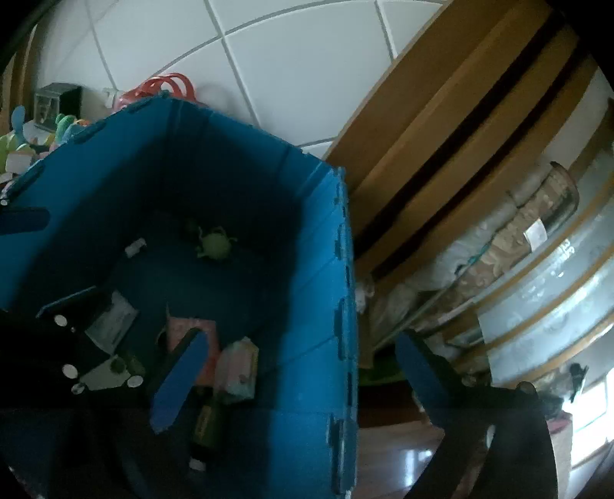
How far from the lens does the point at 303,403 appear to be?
199mm

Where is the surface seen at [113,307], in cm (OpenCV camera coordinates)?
(-32.8, 8.7, 30.0)

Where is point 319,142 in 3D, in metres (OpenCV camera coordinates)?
(0.045, -0.338, 0.640)

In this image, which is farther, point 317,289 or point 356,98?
point 356,98

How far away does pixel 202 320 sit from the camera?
0.352 meters

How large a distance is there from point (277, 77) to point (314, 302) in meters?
0.601

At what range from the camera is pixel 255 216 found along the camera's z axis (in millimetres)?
466

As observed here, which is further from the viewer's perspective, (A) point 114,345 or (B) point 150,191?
(B) point 150,191

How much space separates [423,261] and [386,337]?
0.319 m

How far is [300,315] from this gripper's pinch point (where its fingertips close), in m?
0.153

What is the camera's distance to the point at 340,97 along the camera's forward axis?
1.753ft

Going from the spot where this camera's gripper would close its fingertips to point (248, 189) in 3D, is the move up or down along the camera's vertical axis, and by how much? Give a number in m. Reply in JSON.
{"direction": "up", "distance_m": 0.164}

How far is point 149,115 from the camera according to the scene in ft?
0.877

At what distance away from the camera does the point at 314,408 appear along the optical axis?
184 millimetres

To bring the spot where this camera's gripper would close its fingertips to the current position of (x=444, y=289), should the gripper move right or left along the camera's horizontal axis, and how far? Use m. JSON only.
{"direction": "right", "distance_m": 0.462}

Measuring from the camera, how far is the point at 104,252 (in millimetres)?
295

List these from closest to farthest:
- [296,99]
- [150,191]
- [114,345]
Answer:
1. [114,345]
2. [150,191]
3. [296,99]

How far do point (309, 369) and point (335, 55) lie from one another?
26.88 inches

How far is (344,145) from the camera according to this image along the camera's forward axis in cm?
54.4

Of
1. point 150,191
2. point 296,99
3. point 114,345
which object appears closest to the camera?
point 114,345

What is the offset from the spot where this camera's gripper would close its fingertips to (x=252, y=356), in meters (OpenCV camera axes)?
(-0.073, 0.102, 0.175)

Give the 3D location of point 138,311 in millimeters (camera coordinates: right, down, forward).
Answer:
(-283, 94, 323)

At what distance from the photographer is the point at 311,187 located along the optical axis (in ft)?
1.345

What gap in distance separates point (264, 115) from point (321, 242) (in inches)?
19.79

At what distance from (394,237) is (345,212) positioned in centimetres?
41.1

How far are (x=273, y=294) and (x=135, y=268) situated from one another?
271 mm
